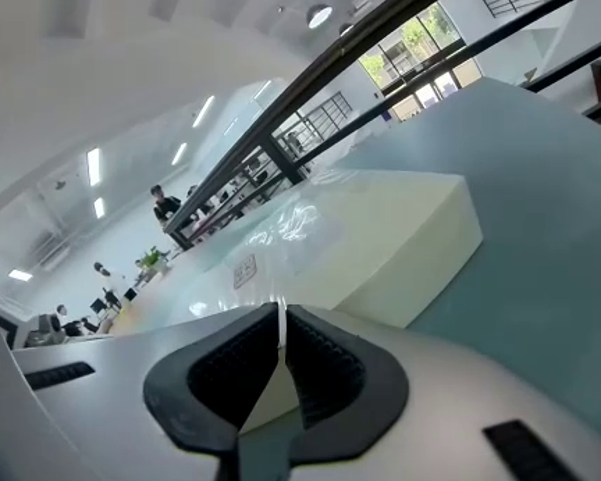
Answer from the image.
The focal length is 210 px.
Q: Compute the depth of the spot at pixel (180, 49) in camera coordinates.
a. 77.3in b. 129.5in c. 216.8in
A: a
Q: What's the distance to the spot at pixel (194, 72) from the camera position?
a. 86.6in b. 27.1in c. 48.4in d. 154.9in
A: a
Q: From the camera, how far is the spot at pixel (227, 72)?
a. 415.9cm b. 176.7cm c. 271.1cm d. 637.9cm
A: c
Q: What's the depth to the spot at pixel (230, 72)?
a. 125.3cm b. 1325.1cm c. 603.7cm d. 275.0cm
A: d
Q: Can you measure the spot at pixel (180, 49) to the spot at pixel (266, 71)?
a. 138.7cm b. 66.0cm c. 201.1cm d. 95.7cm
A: c
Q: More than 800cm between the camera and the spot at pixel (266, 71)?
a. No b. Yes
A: a
